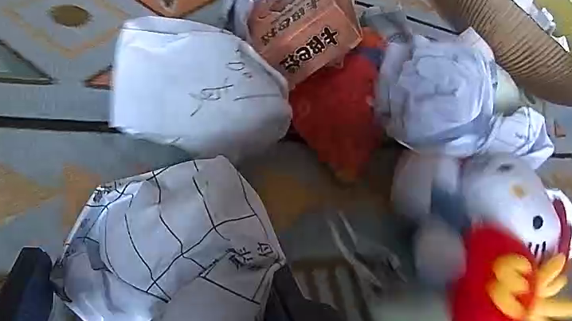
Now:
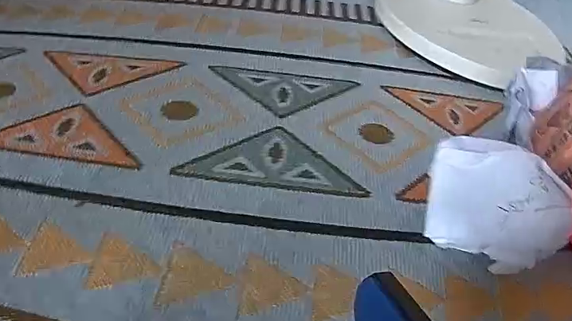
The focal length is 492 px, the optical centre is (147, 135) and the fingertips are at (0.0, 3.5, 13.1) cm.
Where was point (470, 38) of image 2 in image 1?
out of view
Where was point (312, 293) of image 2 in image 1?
out of view
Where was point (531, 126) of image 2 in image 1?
[250, 10]
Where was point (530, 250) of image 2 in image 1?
[233, 142]
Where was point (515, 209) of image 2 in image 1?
[210, 97]
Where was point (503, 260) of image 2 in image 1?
[199, 153]
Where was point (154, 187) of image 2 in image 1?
out of view
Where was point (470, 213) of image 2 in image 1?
[159, 101]
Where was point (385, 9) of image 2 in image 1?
out of view
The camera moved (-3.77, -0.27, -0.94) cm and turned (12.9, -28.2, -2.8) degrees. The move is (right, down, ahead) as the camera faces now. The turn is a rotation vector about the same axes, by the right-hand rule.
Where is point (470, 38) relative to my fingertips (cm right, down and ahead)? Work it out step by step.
Match in image 1: out of view, so can't triangulate
Depth by eye ≈ 26.6 cm
Right of the camera ≈ 21.1 cm
Down from the camera ≈ -6.3 cm
Offset = (right, down, depth) - fingertips = (21.1, -6.3, 26.6) - (0.0, 3.5, 13.1) = (21.1, -9.8, 13.5) cm
Between the fingers? no
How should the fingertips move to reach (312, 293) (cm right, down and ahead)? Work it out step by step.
Match in image 1: out of view, so can't triangulate
Depth by eye ≈ 16.0 cm
Right of the camera ≈ 5.8 cm
Down from the camera ≈ 5.6 cm
Offset = (right, down, depth) - fingertips = (5.8, 5.6, 16.0) - (0.0, 3.5, 13.1) = (5.8, 2.1, 2.9) cm
Between the fingers? no
